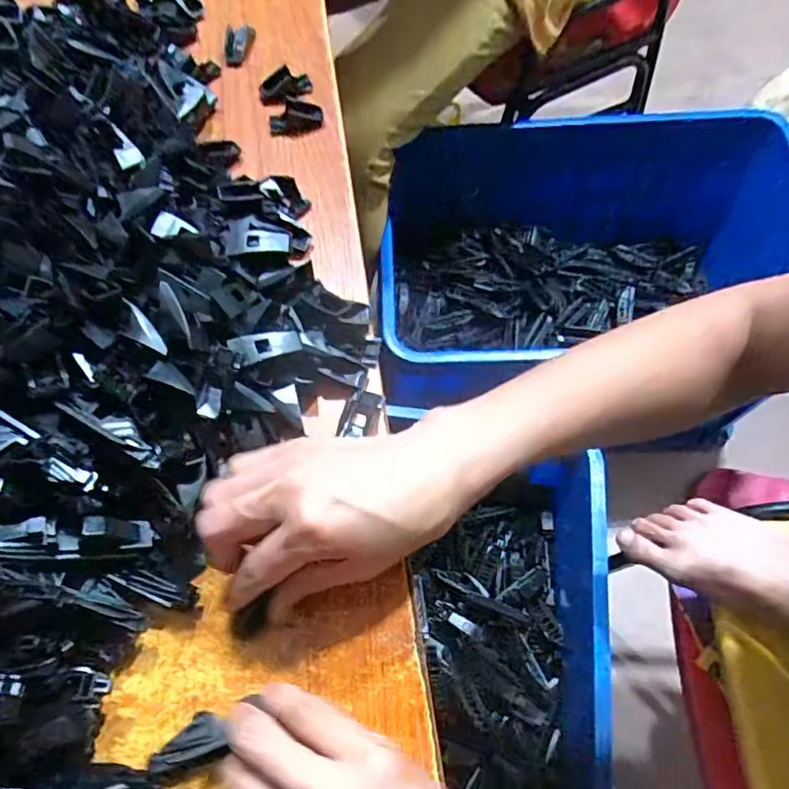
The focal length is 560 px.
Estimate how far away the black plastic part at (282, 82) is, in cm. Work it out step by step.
Edge pixels: (259, 97), (310, 81)
Real size: about 4.3 cm
Apparent size = sqrt((310 - 259)^2 + (97 - 81)^2) = 53 px
Distance = focal length * real size / apparent size = 560 * 4.3 / 53 = 45.4 cm
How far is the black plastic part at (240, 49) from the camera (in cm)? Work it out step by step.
Edge pixels: (240, 26), (240, 67)
Real size: about 3.3 cm
Apparent size = 67 - 26 = 41 px
Distance = focal length * real size / apparent size = 560 * 3.3 / 41 = 45.1 cm
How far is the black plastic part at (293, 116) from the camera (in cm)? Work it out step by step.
Edge pixels: (269, 118), (323, 118)
Real size: about 4.1 cm
Apparent size = 323 - 269 = 54 px
Distance = focal length * real size / apparent size = 560 * 4.1 / 54 = 42.5 cm
